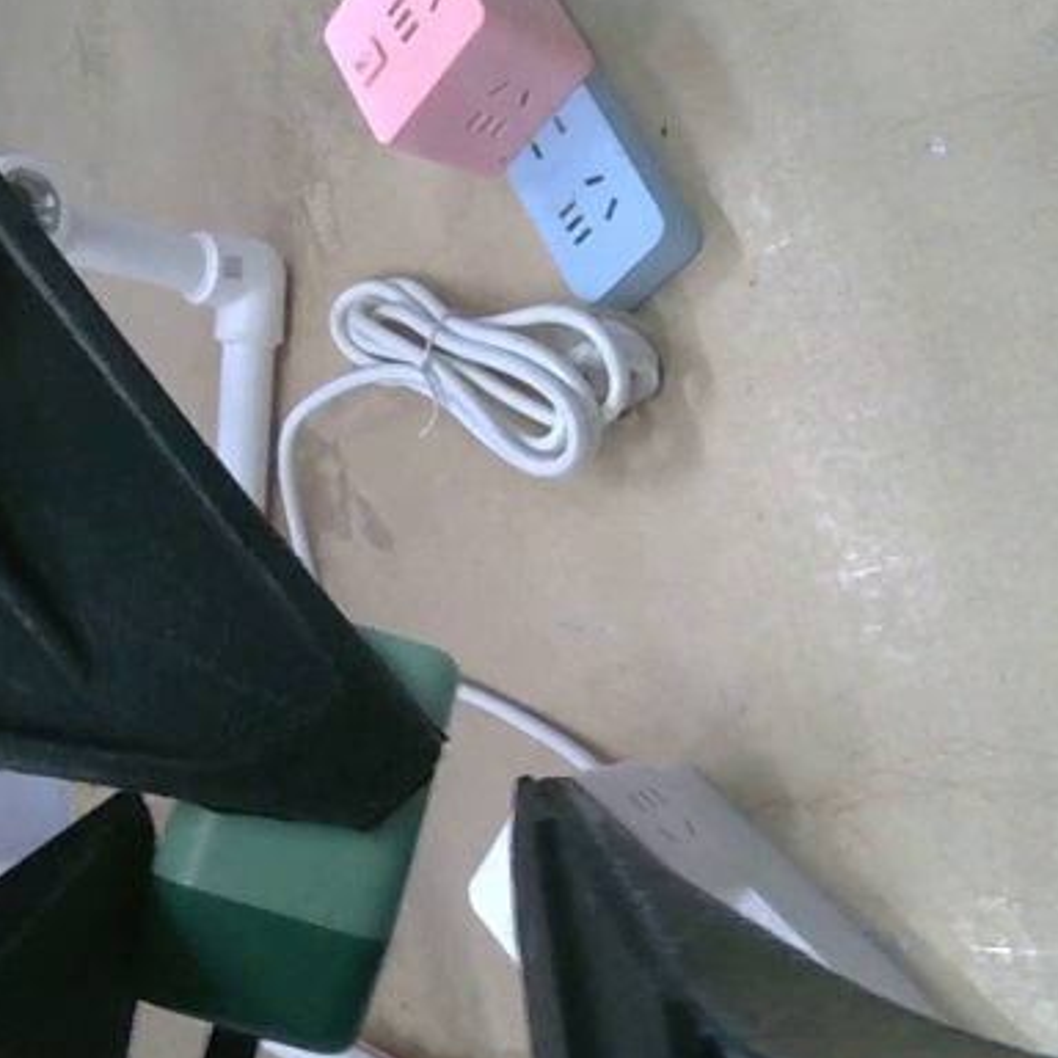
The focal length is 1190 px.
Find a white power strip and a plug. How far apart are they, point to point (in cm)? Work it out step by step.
White power strip: pixel (668, 805), depth ≈ 38.0 cm
Plug: pixel (613, 213), depth ≈ 41.4 cm
Difference in the image plane ≈ 20.2 cm
Depth difference = 41.4 − 38.0 = 3.4 cm
Straight-line distance = √(difference in the image plane² + depth difference²) = √(20.2² + 3.4²) = 20.5 cm
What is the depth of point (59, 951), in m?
0.100
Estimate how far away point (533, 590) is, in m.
0.481
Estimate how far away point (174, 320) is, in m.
0.656
